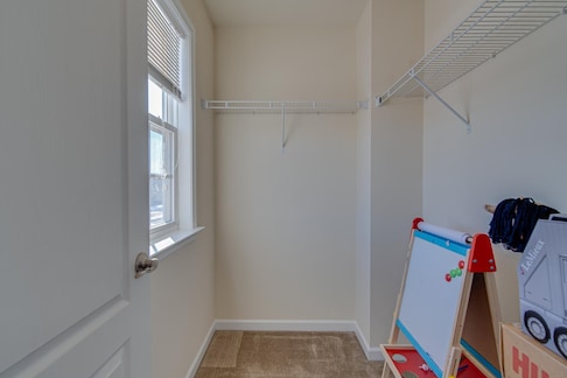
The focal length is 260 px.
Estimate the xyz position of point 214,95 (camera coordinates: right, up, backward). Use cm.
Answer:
(-60, 81, -225)

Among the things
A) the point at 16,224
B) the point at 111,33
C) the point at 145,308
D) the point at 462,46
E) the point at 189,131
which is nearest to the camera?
the point at 16,224

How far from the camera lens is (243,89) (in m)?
2.26

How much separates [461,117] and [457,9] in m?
0.66

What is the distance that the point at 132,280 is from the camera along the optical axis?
765 millimetres

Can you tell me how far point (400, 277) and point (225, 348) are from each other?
145cm

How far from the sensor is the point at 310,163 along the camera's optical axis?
2.27m

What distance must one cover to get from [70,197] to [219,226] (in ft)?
5.80

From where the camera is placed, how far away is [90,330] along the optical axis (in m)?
0.59

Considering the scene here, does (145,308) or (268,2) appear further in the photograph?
(268,2)

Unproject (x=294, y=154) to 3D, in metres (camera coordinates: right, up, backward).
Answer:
(0.09, 0.30, -2.27)

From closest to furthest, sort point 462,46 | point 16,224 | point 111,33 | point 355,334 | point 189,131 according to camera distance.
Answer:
point 16,224 → point 111,33 → point 462,46 → point 189,131 → point 355,334

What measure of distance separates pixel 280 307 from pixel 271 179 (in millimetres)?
1129

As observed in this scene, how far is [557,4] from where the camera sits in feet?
3.13

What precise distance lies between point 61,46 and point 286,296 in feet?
7.21

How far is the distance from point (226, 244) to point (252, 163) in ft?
2.43

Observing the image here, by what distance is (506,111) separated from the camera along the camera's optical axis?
1.21 meters

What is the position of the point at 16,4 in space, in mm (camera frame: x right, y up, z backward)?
(-454, 315, -445)

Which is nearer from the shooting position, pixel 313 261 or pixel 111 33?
pixel 111 33

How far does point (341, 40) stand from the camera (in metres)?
2.29

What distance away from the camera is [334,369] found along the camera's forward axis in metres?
1.80

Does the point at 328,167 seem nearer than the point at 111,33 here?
No

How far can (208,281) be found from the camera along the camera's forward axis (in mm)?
2112
